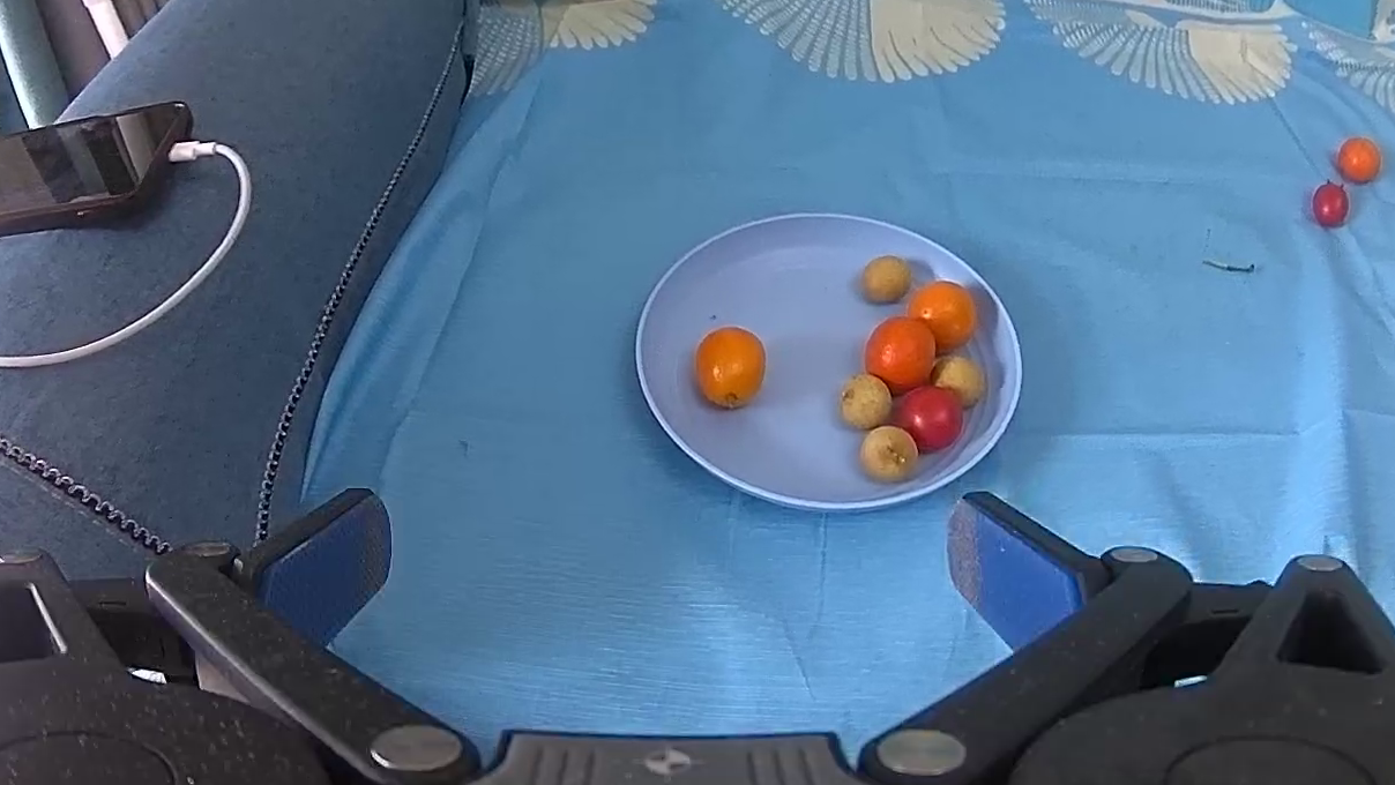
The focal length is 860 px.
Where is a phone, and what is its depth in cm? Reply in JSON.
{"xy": [92, 167], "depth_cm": 33.1}
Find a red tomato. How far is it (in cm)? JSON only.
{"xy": [926, 413], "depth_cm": 39.4}
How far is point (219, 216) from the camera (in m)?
0.34
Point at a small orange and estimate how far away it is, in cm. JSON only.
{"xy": [728, 360], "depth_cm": 41.7}
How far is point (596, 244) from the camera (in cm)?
52.2
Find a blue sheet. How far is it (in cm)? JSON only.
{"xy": [1330, 397], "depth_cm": 38.8}
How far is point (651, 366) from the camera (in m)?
0.43
